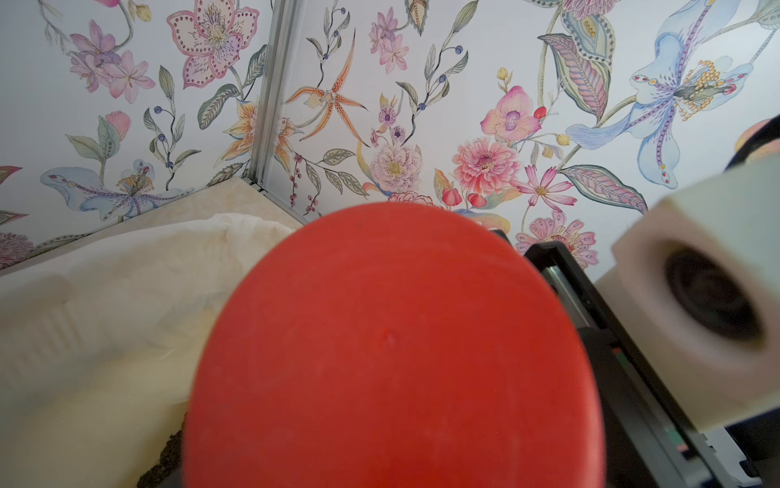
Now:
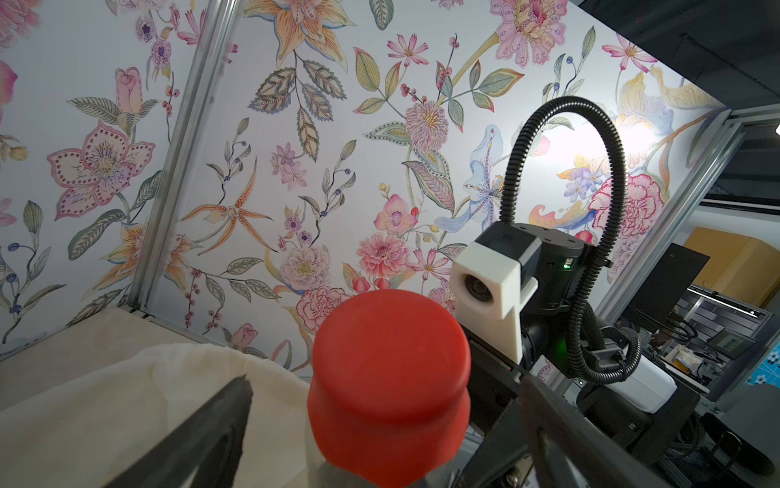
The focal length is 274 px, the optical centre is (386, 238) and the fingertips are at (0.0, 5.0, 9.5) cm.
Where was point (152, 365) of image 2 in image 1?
[225, 230]
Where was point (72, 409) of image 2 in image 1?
[156, 252]
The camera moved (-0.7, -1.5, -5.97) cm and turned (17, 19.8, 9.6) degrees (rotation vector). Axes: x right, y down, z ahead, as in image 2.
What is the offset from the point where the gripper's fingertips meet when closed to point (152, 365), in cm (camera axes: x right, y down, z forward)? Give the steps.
Same point in image 1: (225, 230)
Lens distortion: small
With the camera's turn undone = (225, 230) rotated by (-17, -19.8, -9.6) degrees = (48, 376)
Disparity in x = 48 - 152 = -104 px
Pixels from centre = 48 - 386 = -338 px
Depth = (focal length * move right - pixels from centre * move ahead) / disparity = (274 * (-0.7) - (-338) * (-5.97)) / (-104) = (-191.8 - 2017.86) / (-104) = -2209.66 / (-104) = 21.2 cm
Right of the camera: about -18.1 cm
Down from the camera: about 9.3 cm
Offset = (right, down, depth) - fingertips = (-18.1, 9.3, 21.2) - (0.0, 5.0, 9.5) = (-18.1, 4.3, 11.7) cm
Between the fingers? no
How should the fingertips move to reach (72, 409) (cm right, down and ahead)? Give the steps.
Same point in image 1: (156, 252)
Lens distortion: small
With the camera's turn undone = (156, 252) rotated by (-17, -19.8, -9.6) degrees = (-117, 451)
Disparity in x = -117 - 72 = -189 px
Pixels from centre = -117 - 386 = -503 px
Depth = (focal length * move right - pixels from centre * move ahead) / disparity = (274 * (-0.7) - (-503) * (-5.97)) / (-189) = (-191.8 - 3002.91) / (-189) = -3194.71 / (-189) = 16.9 cm
Right of the camera: about -19.4 cm
Down from the camera: about 9.9 cm
Offset = (right, down, depth) - fingertips = (-19.4, 9.9, 16.9) - (0.0, 5.0, 9.5) = (-19.4, 4.9, 7.4) cm
Between the fingers? no
